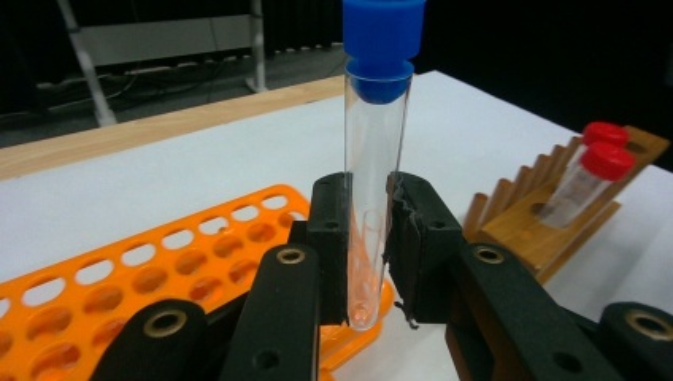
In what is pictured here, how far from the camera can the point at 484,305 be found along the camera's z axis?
5.9cm

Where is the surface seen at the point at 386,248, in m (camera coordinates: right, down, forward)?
(0.013, 0.015, 0.090)

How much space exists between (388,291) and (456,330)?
125 mm

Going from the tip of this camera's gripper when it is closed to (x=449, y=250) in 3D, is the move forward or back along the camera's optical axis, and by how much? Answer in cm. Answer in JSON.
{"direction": "back", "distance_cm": 3.9}

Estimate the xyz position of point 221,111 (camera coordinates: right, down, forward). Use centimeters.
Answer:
(-15.9, -10.9, 47.5)

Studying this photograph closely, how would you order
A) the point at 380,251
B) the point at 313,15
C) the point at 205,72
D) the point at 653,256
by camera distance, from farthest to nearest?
the point at 313,15
the point at 205,72
the point at 653,256
the point at 380,251

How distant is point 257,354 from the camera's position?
0.160ft

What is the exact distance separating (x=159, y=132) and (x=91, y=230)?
0.604 feet

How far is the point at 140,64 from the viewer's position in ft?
6.224

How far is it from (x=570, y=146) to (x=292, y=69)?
6.983 feet

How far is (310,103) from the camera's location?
47.7 cm

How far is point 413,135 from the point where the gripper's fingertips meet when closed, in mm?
342

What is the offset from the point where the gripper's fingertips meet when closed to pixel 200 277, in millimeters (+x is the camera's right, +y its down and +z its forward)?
(-85, 40, 78)

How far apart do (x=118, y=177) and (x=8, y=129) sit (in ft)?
5.300

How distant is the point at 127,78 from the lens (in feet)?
6.083

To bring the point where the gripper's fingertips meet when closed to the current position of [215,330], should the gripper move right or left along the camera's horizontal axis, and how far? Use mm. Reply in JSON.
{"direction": "left", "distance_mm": 33}

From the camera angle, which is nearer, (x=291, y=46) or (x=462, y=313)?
(x=462, y=313)

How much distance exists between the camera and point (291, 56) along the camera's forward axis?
94.38 inches

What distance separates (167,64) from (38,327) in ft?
7.119

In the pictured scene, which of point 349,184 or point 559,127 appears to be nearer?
point 349,184

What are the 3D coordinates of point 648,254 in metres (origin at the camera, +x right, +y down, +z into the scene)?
(0.283, 0.058, 0.310)

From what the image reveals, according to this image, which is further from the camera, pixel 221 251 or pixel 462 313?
pixel 221 251

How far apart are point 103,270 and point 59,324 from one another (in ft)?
0.264

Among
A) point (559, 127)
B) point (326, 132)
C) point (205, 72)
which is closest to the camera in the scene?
point (326, 132)

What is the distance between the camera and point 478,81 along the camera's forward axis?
112.0cm

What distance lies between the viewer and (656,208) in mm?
365

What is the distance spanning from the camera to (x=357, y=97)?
62mm
